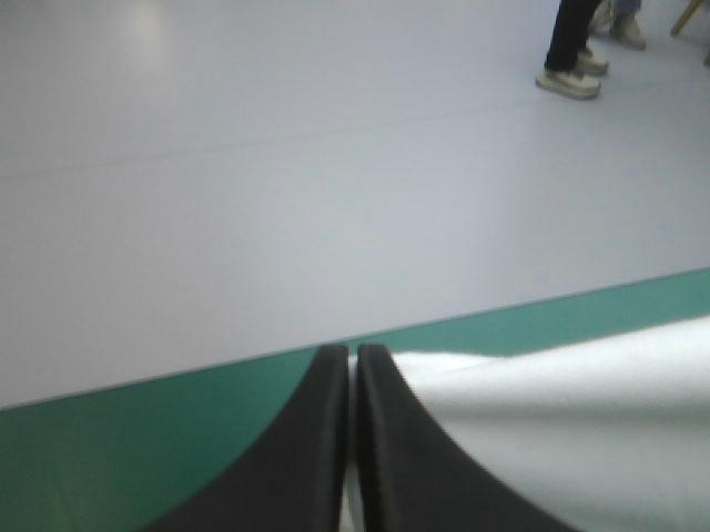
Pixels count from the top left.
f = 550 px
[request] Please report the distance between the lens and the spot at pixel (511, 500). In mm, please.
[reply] 63 millimetres
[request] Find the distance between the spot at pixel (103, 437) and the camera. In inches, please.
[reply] 21.2 inches
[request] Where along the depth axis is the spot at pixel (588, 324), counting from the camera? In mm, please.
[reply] 617 millimetres
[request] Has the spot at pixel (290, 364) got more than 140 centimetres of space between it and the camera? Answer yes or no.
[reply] no
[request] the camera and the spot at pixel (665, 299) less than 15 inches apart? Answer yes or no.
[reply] no
